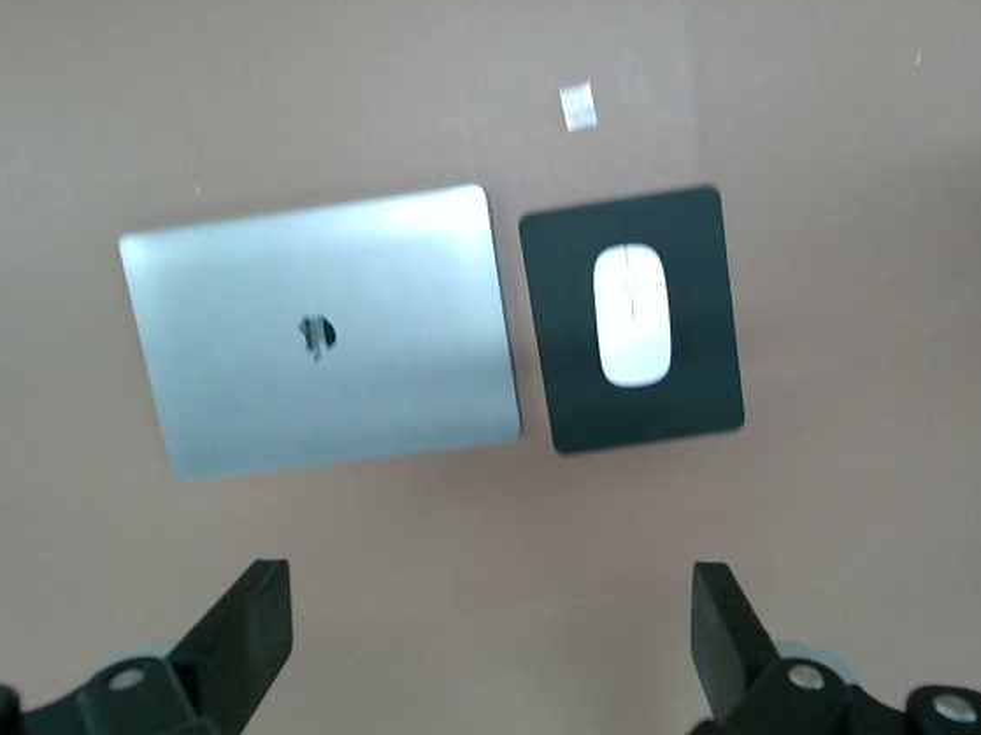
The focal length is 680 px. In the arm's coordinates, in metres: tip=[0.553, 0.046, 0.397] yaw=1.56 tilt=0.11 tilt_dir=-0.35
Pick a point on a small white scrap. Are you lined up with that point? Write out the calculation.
Small white scrap: at (578, 107)
Going straight down, the gripper lands at: (540, 304)
Offset right in the image ≈ 0.032 m
Offset up in the image ≈ 0.154 m
Image right, in the arm's axes = (cos(yaw), sin(yaw)) = (cos(1.56), sin(1.56)) = (0.011, 1.000)
Image up, in the arm's axes = (-sin(yaw), cos(yaw)) = (-1.000, 0.011)
Move = offset right · image right + offset up · image up = 0.032 · (0.011, 1.000) + 0.154 · (-1.000, 0.011) = (-0.154, 0.034) m
Goal = tip + move = (0.553, 0.046) + (-0.154, 0.034) = (0.399, 0.080) m
Length of the move = √((-0.154)² + 0.034²) = 0.158 m
Lined up (within 0.02 m)? 0.158 ≥ 0.02, so no
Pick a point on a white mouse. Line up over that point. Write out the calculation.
White mouse: at (629, 279)
Going straight down, the gripper lands at: (540, 304)
Offset right in the image ≈ 0.072 m
Offset up in the image ≈ 0.019 m
Image right, in the arm's axes = (cos(yaw), sin(yaw)) = (cos(1.56), sin(1.56)) = (0.011, 1.000)
Image up, in the arm's axes = (-sin(yaw), cos(yaw)) = (-1.000, 0.011)
Move = offset right · image right + offset up · image up = 0.072 · (0.011, 1.000) + 0.019 · (-1.000, 0.011) = (-0.018, 0.072) m
Goal = tip + move = (0.553, 0.046) + (-0.018, 0.072) = (0.535, 0.118) m
Length of the move = √((-0.018)² + 0.072²) = 0.074 m
Lined up before moving (within 0.02 m)? 0.074 ≥ 0.02, so no
